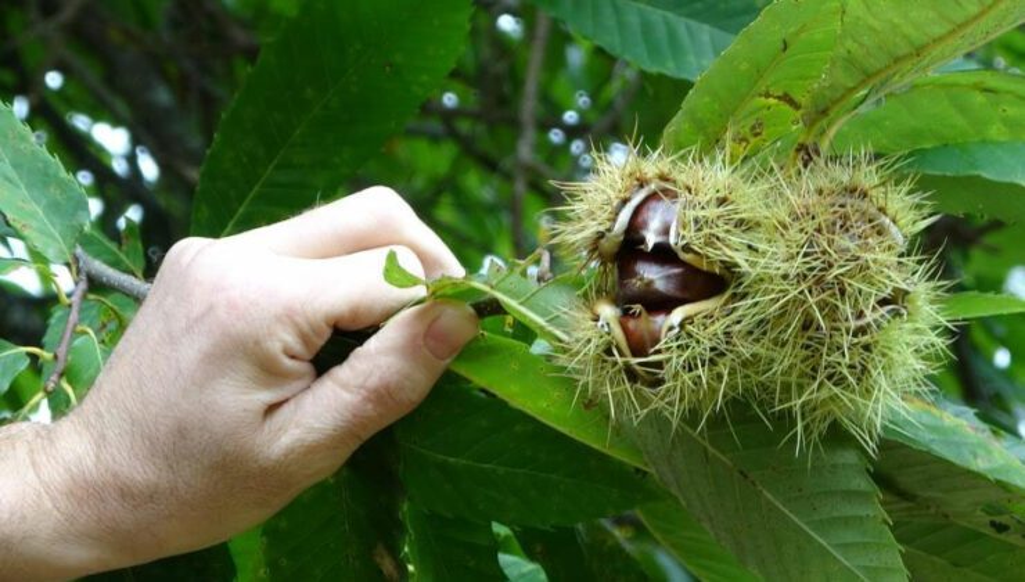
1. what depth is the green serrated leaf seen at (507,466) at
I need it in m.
0.594 metres
